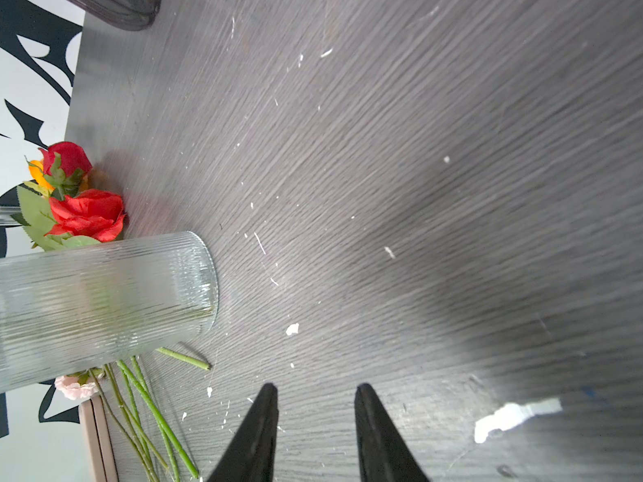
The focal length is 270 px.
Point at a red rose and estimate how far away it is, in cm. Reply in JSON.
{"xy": [92, 214], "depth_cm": 32.4}
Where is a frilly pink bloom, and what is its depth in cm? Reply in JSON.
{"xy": [78, 392], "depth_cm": 47.7}
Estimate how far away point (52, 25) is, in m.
0.412
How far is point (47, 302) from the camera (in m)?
0.159
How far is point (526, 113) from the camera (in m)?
0.087
